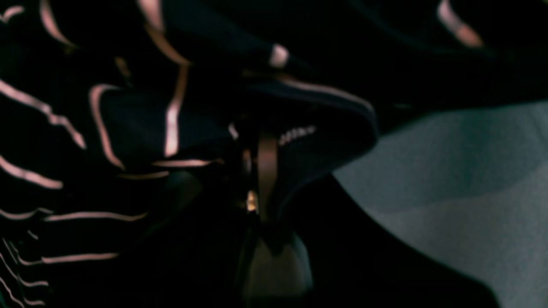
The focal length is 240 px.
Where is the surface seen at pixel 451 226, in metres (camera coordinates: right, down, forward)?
(0.057, 0.024, 0.076)

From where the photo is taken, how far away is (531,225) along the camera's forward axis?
0.251 feet

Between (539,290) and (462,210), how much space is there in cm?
3.7

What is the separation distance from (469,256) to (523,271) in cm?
1.9

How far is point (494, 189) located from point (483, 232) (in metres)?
0.015

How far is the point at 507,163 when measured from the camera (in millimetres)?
72

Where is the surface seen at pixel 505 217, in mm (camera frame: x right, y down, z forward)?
(79, 22, 79)

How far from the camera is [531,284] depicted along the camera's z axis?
2.97 inches

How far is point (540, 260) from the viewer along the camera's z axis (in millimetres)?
75

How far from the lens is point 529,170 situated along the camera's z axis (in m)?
0.076

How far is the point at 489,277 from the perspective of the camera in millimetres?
80

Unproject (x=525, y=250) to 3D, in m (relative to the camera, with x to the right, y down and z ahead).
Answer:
(0.083, 0.032, 0.077)

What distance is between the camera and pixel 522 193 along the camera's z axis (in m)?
0.078

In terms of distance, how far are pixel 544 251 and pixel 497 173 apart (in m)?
0.032

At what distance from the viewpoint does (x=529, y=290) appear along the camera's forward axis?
0.247ft

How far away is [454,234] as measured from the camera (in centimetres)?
7.5

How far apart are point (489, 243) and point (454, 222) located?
1.9cm
